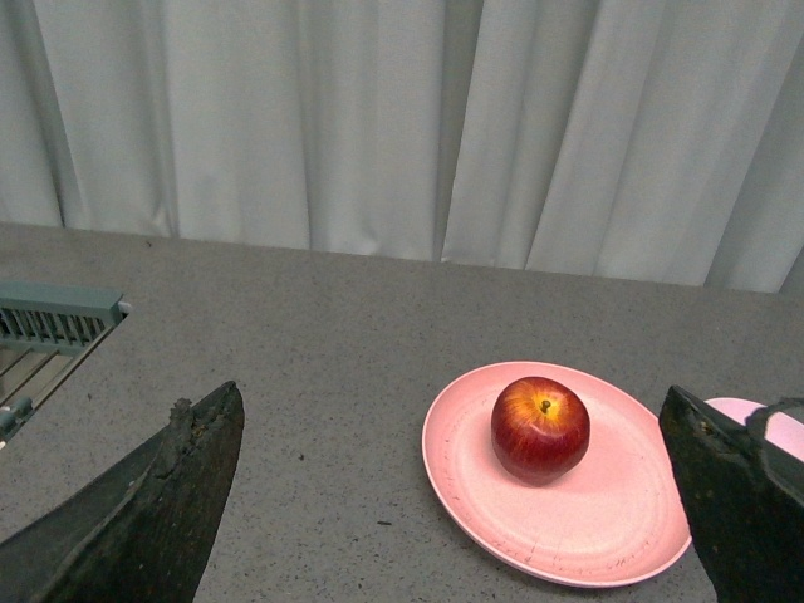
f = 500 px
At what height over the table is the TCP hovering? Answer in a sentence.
The fingertips are 284 mm off the table.
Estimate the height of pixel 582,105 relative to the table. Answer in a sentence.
Measured up from the table, pixel 582,105 is at 241 mm.
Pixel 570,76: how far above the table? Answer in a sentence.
Pixel 570,76 is 268 mm above the table.
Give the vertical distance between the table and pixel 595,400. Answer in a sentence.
Relative to the table, the height of pixel 595,400 is 18 mm.
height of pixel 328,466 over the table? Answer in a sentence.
Measured up from the table, pixel 328,466 is at 0 mm.
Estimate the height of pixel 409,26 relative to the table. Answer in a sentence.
Pixel 409,26 is 310 mm above the table.
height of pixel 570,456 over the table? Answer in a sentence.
Relative to the table, the height of pixel 570,456 is 54 mm.
